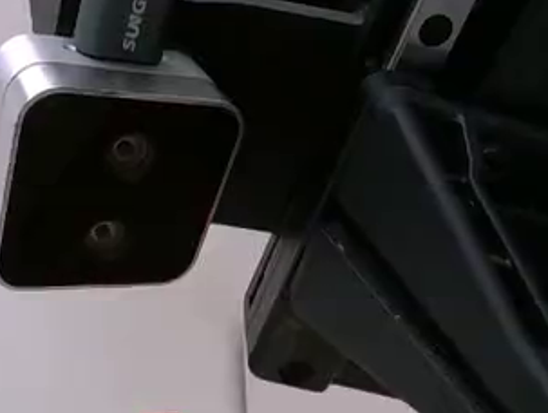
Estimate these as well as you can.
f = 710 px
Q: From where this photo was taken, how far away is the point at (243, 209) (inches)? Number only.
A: 6.3
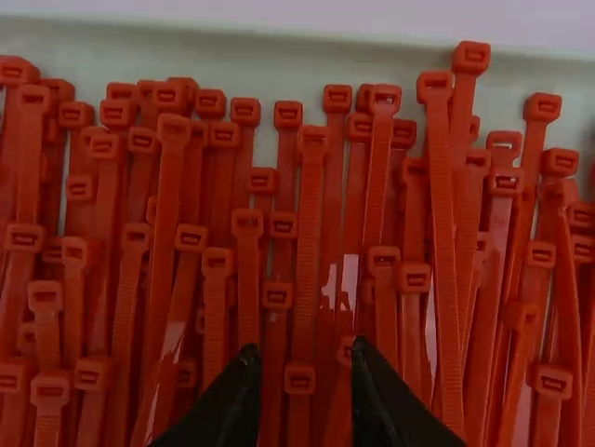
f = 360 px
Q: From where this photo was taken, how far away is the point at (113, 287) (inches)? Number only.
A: 4.2
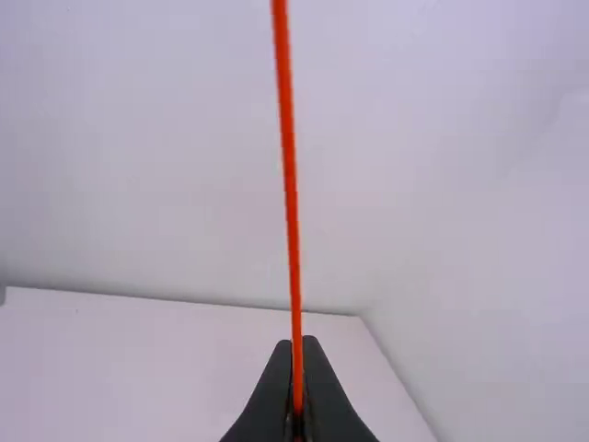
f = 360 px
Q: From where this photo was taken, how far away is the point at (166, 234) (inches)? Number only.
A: 20.8
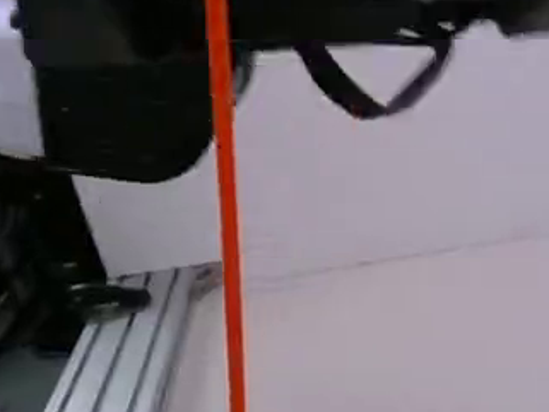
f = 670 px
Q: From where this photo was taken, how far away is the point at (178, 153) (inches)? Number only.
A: 8.8
